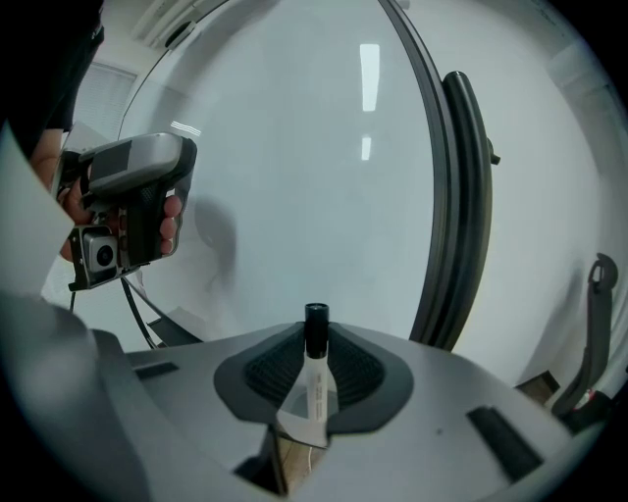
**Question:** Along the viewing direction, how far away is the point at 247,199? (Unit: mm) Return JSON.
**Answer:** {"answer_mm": 170}

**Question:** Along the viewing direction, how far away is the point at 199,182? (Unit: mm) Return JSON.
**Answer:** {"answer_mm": 175}

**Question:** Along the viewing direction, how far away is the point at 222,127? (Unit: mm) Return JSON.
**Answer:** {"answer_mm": 154}

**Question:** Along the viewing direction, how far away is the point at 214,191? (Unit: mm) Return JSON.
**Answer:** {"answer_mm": 175}

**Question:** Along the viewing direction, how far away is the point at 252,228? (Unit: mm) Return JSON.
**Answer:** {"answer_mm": 177}

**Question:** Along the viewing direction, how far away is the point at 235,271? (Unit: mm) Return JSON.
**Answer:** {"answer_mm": 193}

